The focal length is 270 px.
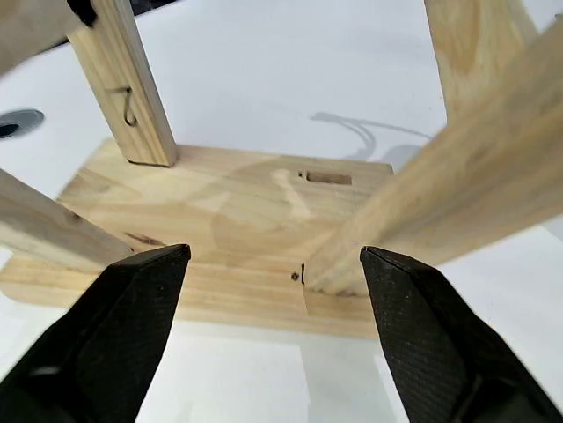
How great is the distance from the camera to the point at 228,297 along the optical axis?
6.60 inches

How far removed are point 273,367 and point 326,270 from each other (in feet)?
0.203

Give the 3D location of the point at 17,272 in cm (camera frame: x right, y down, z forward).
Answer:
(-17.1, 2.7, 17.1)

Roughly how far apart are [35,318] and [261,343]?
0.135 metres

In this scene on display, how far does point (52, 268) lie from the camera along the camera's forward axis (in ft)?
0.569

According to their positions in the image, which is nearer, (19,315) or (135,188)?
(19,315)

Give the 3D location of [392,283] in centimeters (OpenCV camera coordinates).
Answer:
(3.2, 1.5, 7.7)

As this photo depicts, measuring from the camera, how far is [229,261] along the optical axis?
0.593ft

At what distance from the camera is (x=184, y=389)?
14.2 centimetres

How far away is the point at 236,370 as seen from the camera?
0.148 meters

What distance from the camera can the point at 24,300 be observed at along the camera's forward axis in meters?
0.163

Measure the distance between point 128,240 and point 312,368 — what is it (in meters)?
0.145

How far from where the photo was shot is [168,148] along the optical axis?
0.226 m

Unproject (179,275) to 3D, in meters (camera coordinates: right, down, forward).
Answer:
(-0.036, 0.016, 0.093)

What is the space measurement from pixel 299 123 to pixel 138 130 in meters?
0.155

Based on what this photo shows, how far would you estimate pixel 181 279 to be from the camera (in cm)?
9.5

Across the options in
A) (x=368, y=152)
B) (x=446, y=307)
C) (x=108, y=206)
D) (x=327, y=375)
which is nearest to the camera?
(x=446, y=307)

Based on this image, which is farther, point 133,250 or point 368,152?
point 368,152

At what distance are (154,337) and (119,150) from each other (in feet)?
0.749

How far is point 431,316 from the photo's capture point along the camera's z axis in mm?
61

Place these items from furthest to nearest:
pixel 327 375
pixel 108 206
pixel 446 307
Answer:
pixel 108 206 → pixel 327 375 → pixel 446 307

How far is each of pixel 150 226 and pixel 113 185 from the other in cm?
6.0

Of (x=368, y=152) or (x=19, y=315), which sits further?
(x=368, y=152)
